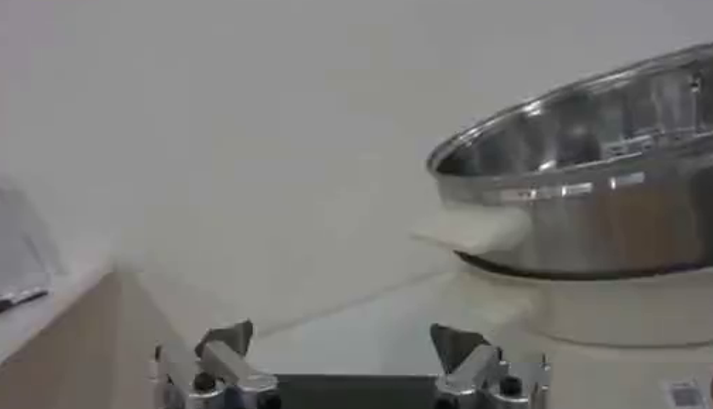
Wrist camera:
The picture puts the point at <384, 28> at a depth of 640 mm.
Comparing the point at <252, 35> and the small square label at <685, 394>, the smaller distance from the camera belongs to the small square label at <685, 394>.
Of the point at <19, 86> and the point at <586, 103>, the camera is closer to the point at <586, 103>.
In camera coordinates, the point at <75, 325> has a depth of 713 mm.
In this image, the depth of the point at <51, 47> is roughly 615 mm.
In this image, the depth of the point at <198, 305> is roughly 719 mm.
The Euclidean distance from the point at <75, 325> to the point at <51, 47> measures 426 mm.
